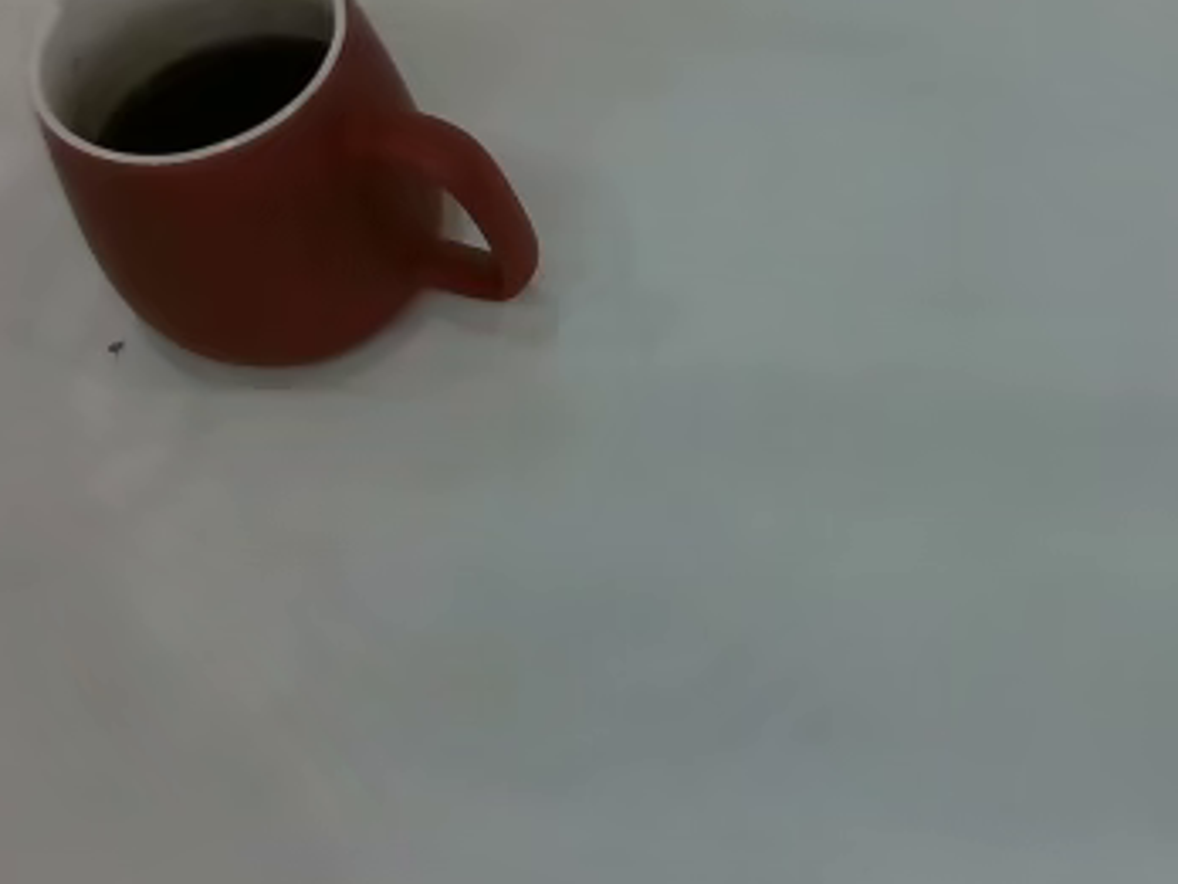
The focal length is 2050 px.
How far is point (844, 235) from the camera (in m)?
0.596
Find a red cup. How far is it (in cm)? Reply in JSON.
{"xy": [279, 242], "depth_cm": 53.4}
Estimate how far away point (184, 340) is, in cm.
57.6
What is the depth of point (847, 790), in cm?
51.0
